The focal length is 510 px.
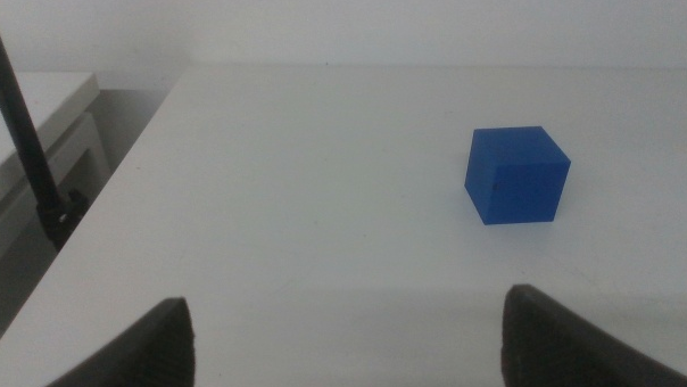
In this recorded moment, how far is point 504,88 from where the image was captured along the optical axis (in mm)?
566

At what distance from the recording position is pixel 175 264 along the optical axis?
0.337 metres

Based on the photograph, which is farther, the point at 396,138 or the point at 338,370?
the point at 396,138

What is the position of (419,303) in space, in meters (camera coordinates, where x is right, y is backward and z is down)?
(0.045, -0.306, 0.065)

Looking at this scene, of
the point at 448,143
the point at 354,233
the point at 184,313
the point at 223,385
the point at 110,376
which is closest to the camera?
the point at 110,376

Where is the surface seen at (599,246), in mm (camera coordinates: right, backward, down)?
(171, -346, 35)

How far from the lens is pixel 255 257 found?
341 mm

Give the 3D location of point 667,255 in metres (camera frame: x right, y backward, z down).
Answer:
(0.211, -0.337, 0.040)

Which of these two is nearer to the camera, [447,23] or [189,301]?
[189,301]

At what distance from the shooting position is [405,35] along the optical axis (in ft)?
1.968

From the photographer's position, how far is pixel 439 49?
607 millimetres

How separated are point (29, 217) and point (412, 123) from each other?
0.368 metres

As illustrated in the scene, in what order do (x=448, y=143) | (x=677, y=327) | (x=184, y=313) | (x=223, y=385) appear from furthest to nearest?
1. (x=448, y=143)
2. (x=677, y=327)
3. (x=223, y=385)
4. (x=184, y=313)

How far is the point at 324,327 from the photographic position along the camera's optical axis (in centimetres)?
29.1

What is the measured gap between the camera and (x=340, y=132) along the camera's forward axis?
1.588ft

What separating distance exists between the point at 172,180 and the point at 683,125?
0.465 m

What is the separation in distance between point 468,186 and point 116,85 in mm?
480

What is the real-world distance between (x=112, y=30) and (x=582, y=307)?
0.580 meters

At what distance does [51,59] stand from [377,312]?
0.561 meters

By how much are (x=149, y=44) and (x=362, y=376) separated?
0.511 m

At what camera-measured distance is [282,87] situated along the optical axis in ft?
1.893

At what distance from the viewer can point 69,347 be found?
282 mm

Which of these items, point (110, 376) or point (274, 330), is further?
point (274, 330)
